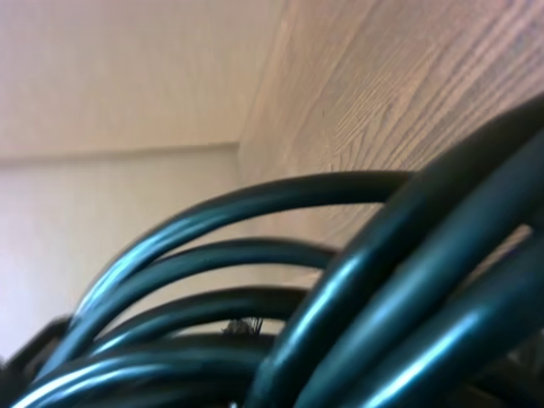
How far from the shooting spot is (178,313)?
0.315 feet

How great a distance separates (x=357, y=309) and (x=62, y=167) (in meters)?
0.964

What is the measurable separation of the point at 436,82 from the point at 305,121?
268 mm

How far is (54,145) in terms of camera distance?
2.485 ft

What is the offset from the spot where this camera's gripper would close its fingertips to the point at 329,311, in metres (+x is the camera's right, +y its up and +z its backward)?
(0.009, 0.015, 0.030)

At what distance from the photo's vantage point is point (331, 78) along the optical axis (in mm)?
441

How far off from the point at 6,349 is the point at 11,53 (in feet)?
1.998

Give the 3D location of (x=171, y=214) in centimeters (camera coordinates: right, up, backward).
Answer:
(-25.2, -2.7, -93.1)

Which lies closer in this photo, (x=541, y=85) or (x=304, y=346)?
(x=304, y=346)

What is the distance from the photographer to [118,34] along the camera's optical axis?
0.522 meters

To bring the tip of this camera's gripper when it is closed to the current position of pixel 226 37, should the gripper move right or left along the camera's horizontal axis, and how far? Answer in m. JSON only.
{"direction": "left", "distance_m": 0.073}

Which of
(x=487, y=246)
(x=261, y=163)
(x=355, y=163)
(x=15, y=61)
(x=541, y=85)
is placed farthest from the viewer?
(x=261, y=163)

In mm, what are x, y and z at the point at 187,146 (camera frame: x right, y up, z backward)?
(-204, 140, -898)

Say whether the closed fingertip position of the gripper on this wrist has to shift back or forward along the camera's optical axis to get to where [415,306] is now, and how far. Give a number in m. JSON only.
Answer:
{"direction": "back", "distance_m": 0.037}

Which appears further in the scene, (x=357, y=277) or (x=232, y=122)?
(x=232, y=122)

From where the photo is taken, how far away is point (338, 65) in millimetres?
418

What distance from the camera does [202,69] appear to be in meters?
0.634

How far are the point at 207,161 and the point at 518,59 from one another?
833 millimetres

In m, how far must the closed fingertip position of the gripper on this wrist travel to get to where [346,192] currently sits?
0.041

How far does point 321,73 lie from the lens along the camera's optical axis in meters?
0.462

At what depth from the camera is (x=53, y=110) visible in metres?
0.654

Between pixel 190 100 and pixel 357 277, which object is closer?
pixel 357 277

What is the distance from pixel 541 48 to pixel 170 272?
0.233 meters

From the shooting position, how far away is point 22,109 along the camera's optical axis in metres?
0.632

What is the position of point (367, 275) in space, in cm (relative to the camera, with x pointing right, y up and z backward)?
(1.7, -1.3, -6.4)

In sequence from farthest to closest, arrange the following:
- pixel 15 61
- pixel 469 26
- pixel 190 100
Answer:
pixel 190 100 → pixel 15 61 → pixel 469 26

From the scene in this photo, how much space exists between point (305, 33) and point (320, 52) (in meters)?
0.051
